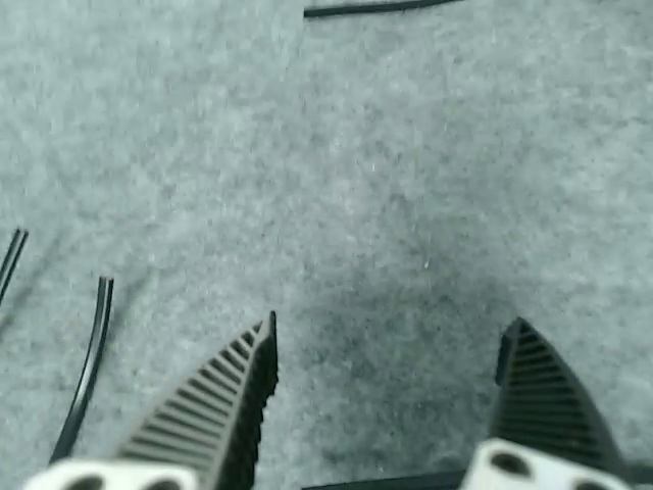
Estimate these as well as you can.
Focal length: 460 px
Between point column 172, row 324 and point column 297, row 31, the one that comes first in depth is point column 172, row 324.
The Euclidean distance from point column 29, row 327 to the grey table at column 407, row 205 measures 140 mm.
From where the picture was taken, the grey table at column 407, row 205 is about 160 mm away.
The camera sees point column 351, row 412 at a depth of 146 mm.
